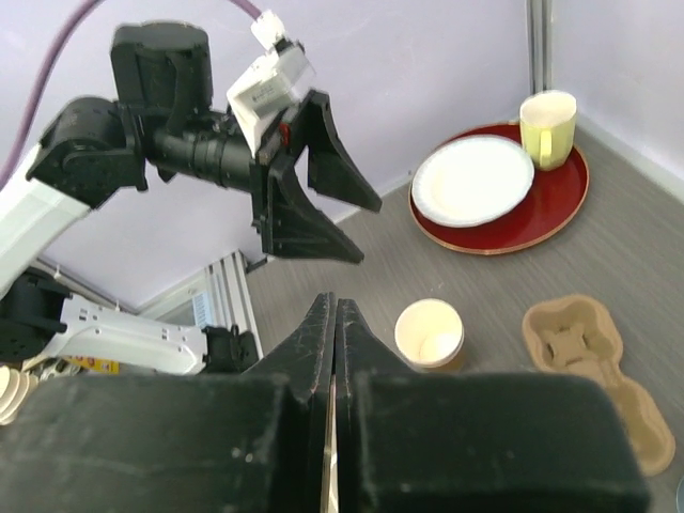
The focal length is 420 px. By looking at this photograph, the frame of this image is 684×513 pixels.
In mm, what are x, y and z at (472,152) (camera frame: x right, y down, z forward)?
(242, -194, 782)

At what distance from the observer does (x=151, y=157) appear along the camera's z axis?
360 mm

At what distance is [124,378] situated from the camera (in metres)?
0.04

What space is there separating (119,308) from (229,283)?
248mm

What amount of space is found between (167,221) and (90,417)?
0.84 metres

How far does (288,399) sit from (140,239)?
87.0 cm

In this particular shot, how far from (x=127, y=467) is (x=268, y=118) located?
30.2 centimetres

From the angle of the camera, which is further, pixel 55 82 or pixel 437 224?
pixel 437 224

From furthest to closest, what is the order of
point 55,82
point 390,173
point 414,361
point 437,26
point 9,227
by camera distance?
point 390,173 → point 437,26 → point 55,82 → point 414,361 → point 9,227

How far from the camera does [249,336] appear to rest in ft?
2.55

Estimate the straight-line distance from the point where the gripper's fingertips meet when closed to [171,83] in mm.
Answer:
258

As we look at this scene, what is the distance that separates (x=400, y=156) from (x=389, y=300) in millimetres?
332

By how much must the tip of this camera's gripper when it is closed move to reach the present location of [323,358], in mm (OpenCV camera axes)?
(-1, 4, -62)

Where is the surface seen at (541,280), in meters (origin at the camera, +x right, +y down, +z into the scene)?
(0.301, 0.037, 0.635)

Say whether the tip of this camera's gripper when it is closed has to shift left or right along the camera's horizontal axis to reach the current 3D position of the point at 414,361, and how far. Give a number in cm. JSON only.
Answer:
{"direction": "right", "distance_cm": 9.4}

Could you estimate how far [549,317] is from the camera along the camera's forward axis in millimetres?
560

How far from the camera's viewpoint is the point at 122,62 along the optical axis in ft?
1.00

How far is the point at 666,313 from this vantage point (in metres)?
0.55

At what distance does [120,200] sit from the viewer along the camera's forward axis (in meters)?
0.74

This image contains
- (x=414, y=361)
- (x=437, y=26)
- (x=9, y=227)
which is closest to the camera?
(x=9, y=227)

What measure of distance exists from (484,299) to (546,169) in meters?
0.27

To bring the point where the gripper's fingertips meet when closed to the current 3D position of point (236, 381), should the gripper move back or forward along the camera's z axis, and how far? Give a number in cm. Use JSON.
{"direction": "back", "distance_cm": 11.5}

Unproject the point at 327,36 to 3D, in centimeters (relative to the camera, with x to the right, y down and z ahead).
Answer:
(-2.6, -34.9, 66.3)

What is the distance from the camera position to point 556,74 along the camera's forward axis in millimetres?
813

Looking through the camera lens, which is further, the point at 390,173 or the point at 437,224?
the point at 390,173

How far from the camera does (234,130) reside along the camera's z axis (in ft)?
1.11

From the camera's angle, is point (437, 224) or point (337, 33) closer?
point (337, 33)
